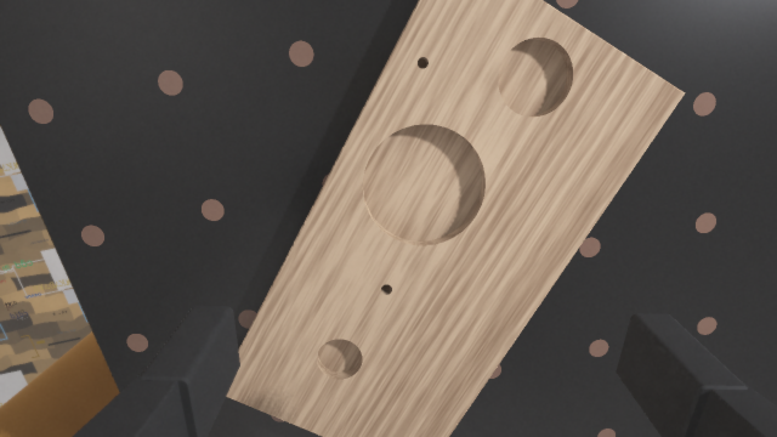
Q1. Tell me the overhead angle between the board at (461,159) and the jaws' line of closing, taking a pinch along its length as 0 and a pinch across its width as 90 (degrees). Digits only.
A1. 63

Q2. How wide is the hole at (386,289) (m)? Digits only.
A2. 0.005

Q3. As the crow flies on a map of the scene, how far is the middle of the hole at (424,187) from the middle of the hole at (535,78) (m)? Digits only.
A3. 0.059

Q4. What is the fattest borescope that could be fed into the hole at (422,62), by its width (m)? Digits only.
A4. 0.004

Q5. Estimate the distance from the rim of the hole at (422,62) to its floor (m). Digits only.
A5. 0.006

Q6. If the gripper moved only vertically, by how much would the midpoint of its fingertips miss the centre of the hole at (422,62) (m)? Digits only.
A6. 0.074

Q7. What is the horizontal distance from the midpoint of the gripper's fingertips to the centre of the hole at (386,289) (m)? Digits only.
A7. 0.019

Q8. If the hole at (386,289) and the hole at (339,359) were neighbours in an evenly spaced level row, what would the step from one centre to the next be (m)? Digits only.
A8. 0.039

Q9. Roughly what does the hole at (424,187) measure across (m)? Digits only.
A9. 0.049

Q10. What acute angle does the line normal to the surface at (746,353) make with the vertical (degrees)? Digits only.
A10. 0

